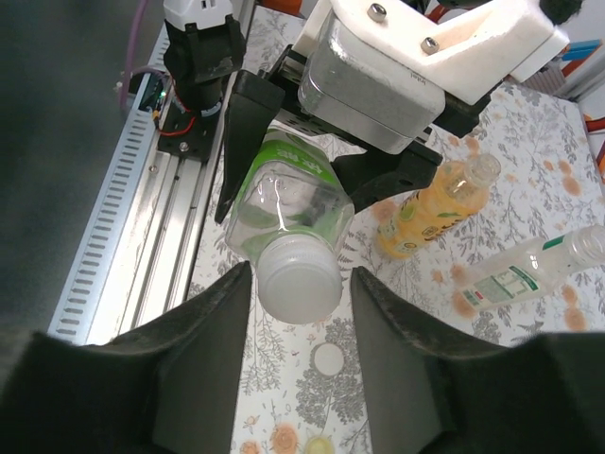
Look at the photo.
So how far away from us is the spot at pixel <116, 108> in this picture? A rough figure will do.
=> I'd say 517 millimeters.
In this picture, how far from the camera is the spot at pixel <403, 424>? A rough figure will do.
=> 73 millimeters, roughly.
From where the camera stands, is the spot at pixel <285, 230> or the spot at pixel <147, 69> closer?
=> The spot at pixel <285, 230>, it seems.
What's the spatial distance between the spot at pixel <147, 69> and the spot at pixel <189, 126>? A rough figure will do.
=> Roughly 123 millimeters in a straight line.
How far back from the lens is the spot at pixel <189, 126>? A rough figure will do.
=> Roughly 516 millimeters.
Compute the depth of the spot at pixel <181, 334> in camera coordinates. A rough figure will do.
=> It's 79 millimeters away.
